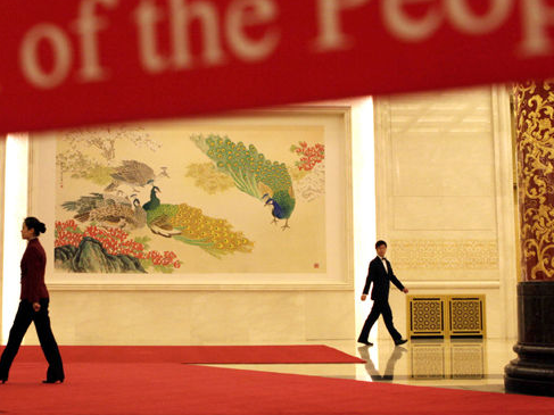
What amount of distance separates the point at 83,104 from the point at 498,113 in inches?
477

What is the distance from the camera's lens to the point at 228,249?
1233 cm

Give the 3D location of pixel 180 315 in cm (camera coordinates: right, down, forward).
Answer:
(-129, 144, 1208)

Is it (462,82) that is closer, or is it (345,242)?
(462,82)

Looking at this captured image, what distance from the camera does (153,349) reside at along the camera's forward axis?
10574mm

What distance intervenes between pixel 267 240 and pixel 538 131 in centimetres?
655

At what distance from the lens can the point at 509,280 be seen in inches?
483

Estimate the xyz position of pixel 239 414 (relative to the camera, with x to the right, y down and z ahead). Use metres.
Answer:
(-0.21, 1.11, 4.95)

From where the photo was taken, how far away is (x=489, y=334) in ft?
39.9

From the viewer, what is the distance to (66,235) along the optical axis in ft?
39.7

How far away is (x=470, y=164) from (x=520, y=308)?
6.36m

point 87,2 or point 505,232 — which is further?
point 505,232

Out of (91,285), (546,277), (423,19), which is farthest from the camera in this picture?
(91,285)

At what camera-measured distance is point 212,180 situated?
12383 mm

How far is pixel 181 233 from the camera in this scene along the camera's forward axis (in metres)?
12.3

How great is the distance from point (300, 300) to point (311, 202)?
4.40 feet

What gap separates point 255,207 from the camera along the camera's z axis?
40.7 feet

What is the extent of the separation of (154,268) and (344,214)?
2699 millimetres

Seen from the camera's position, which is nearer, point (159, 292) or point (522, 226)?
point (522, 226)

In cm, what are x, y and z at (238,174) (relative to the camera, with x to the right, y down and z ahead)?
(-53, -45, 1243)

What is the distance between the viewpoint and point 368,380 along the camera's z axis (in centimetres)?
708

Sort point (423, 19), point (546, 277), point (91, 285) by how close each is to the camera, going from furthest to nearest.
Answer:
1. point (91, 285)
2. point (546, 277)
3. point (423, 19)

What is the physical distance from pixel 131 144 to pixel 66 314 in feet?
8.03
